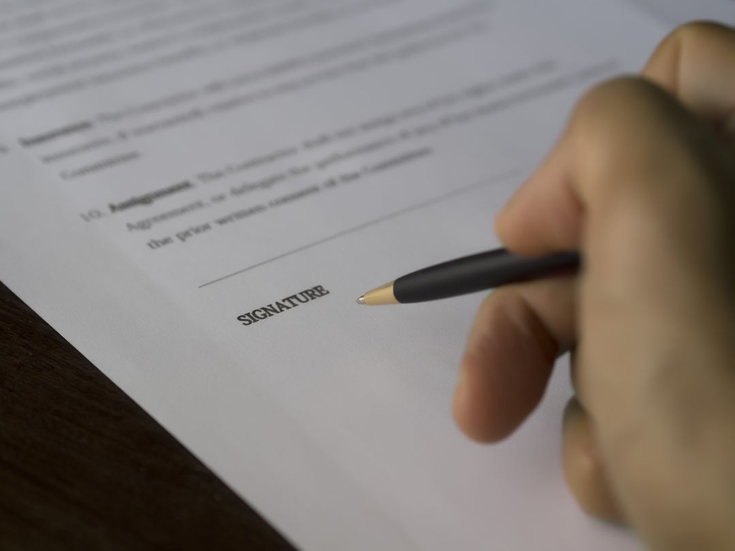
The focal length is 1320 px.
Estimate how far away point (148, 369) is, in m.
0.29
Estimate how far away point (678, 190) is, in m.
0.22
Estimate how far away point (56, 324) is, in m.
0.30
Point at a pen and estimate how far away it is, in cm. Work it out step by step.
Position in the image: (467, 277)
Opposite edges: (357, 299), (578, 255)
Size in pixels = sqrt((578 - 357)**2 + (299 - 255)**2) = 225 px
Real size ~ 4.8 cm
Depth = focal length * real size / size in pixels = 1320 * 4.8 / 225 = 28.2 cm
